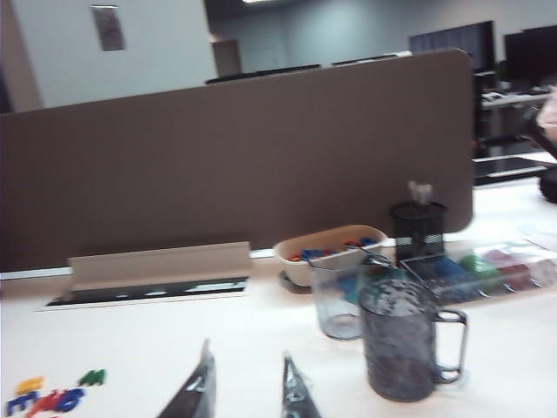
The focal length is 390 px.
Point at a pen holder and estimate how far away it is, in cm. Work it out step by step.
Position in the image: (419, 228)
Endpoints: (393, 232), (443, 225)
Apparent size = √((443 - 393)² + (232 - 225)²) = 50 px
True size ≈ 8.0 cm
Depth = focal length · true size / apparent size = 390 · 8.0 / 50 = 62.4 cm
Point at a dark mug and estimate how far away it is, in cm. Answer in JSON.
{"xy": [409, 376], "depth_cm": 38.9}
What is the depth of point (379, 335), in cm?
38.7
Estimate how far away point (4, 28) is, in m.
1.778
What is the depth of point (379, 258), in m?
0.501
